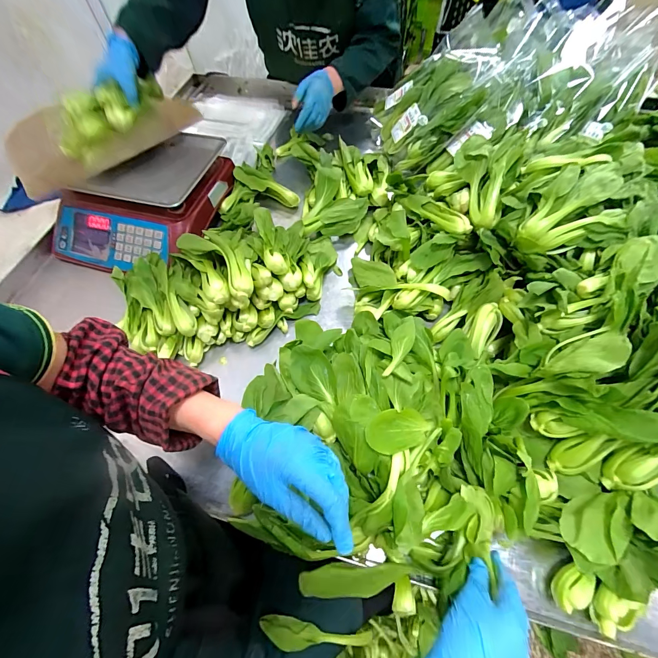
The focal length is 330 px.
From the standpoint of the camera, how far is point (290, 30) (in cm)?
85.1

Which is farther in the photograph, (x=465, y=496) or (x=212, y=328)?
(x=212, y=328)

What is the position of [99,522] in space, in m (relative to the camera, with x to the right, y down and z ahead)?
(-0.148, 0.125, 0.210)

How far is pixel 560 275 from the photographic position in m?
0.460

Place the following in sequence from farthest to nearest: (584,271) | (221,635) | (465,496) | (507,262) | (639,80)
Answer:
(639,80) → (507,262) → (584,271) → (465,496) → (221,635)

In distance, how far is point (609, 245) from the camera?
482 millimetres

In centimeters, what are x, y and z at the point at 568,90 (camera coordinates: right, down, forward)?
(51.6, -51.3, 70.1)

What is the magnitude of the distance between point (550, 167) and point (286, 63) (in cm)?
82.0

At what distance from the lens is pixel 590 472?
16.37 inches

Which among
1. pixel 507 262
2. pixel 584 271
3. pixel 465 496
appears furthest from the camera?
pixel 507 262

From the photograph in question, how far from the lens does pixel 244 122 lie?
0.986 meters

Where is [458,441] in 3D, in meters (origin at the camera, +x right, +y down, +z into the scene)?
(0.166, 0.144, 0.418)

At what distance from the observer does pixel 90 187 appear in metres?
0.687

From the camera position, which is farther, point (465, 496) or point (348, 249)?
point (348, 249)

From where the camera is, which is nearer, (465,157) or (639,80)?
(465,157)

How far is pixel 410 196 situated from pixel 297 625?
28.79 inches

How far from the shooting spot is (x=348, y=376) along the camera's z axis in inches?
17.70

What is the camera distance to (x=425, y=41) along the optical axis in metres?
2.069

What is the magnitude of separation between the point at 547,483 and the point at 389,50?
98.3 centimetres

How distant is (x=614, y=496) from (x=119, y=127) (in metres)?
1.018

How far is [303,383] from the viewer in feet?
1.508

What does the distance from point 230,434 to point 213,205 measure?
60.4 cm

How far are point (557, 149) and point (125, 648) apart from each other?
2.909 ft
